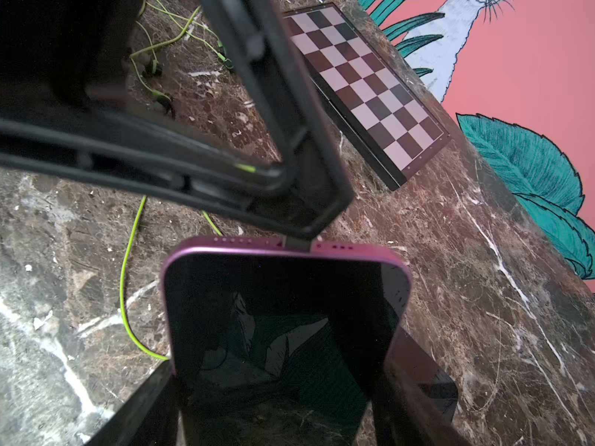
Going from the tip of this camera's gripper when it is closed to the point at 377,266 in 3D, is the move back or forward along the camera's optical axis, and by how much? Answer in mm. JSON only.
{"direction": "back", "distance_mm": 26}

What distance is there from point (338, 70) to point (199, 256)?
0.367m

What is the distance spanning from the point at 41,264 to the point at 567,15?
664 millimetres

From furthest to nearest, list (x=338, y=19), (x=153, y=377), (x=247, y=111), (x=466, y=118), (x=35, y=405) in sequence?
(x=466, y=118)
(x=338, y=19)
(x=247, y=111)
(x=35, y=405)
(x=153, y=377)

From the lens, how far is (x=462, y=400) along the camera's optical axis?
274 mm

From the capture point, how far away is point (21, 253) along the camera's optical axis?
16.7 cm

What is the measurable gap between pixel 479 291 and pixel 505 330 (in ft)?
0.168

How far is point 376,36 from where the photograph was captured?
494 millimetres

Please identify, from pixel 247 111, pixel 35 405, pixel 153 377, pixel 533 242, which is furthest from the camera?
pixel 533 242

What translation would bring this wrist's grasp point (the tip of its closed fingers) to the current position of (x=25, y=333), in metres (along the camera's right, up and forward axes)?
(-0.180, -0.019, 0.059)

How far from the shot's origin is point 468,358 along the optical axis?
298mm

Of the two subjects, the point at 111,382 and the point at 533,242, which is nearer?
the point at 111,382

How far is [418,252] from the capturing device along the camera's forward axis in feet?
1.079

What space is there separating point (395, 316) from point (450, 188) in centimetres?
39.2

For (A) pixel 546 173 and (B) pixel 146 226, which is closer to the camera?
(B) pixel 146 226

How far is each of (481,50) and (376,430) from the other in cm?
57.5

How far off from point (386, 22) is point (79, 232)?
24.73 inches

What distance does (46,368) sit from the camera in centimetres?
15.1

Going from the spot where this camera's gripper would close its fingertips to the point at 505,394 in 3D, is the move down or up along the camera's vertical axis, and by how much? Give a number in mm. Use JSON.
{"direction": "down", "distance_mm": 126}

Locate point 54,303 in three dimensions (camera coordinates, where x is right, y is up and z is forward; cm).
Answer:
(-17.9, -5.5, 16.5)

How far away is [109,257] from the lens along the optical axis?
189 mm

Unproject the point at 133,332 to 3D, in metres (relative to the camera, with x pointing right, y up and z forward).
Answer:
(-0.126, -0.078, 0.178)

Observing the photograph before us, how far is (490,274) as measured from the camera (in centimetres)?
36.7

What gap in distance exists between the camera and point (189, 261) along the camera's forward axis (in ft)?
0.200

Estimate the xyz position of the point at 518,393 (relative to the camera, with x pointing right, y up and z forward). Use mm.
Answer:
(250, -182, 308)

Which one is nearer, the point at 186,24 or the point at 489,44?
the point at 186,24

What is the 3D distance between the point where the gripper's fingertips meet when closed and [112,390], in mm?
151
